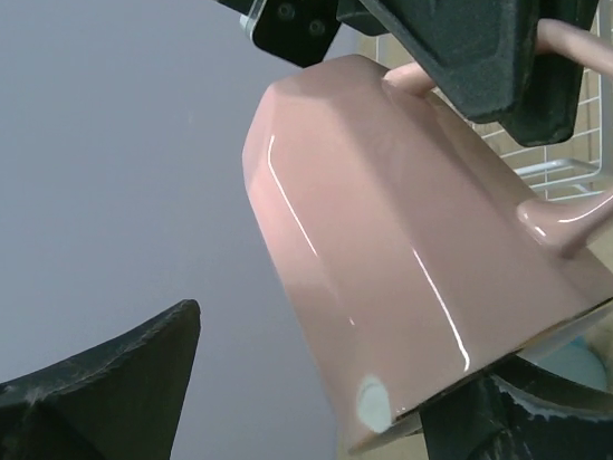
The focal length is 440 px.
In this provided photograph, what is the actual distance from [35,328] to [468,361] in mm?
638

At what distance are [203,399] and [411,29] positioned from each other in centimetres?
65.7

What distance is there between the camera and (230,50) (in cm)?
71.5

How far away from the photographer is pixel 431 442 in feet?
0.377

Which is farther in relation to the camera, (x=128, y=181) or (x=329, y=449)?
(x=329, y=449)

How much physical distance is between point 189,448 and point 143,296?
0.779 ft

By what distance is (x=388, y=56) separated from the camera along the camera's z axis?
27.57 inches

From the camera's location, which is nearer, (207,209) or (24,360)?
(24,360)

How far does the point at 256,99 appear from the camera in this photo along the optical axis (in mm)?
728

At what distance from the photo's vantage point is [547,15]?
3.71 inches

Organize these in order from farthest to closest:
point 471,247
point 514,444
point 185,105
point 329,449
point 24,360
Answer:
point 329,449 → point 185,105 → point 24,360 → point 471,247 → point 514,444

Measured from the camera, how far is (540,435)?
58 millimetres

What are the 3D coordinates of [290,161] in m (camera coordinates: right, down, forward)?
(-0.004, -0.019, 0.124)

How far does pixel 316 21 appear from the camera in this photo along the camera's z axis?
21.6 cm

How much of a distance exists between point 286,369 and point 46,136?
491mm

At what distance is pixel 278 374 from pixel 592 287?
66.8 cm

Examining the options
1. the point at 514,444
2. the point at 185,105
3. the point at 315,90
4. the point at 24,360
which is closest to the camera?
the point at 514,444

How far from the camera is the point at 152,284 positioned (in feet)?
2.107

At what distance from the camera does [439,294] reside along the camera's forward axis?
0.294 feet

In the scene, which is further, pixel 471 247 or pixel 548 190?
pixel 548 190

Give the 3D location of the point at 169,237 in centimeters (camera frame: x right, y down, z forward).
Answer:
(-20.4, 1.1, 65.7)

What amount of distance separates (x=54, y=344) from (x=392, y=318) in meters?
0.620

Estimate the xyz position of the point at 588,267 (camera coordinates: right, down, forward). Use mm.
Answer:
(62, 8, 92)
